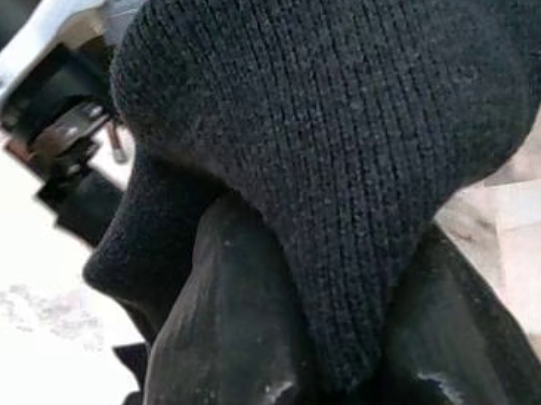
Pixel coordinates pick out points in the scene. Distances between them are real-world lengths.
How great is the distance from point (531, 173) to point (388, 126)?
1.180m

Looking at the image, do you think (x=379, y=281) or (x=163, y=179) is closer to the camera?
(x=379, y=281)

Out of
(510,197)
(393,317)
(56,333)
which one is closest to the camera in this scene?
(393,317)

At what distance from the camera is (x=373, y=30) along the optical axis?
0.064 metres

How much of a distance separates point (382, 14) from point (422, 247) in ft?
0.084

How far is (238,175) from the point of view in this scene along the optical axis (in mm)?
68

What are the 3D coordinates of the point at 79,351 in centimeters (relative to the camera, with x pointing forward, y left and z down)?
(91.5, 30.0, 23.3)

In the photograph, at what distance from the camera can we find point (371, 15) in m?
0.065

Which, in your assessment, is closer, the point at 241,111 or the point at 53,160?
the point at 241,111

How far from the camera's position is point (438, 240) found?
70 mm

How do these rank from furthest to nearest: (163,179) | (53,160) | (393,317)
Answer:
(53,160)
(163,179)
(393,317)

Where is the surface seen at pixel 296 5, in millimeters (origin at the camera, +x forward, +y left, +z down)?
(65, -3, -21)

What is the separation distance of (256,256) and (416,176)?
0.018 m

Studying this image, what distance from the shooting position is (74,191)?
8.79 inches

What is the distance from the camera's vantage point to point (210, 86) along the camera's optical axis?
0.069 metres

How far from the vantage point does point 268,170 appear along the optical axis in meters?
0.065

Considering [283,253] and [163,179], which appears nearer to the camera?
[283,253]

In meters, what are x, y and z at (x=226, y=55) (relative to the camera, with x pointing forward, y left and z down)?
(0.067, 0.005, -0.016)

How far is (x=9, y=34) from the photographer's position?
221 mm

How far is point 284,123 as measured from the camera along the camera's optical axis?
0.064m

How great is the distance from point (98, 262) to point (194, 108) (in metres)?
0.058

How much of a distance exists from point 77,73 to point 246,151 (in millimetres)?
165

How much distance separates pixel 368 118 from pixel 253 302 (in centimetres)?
2.2
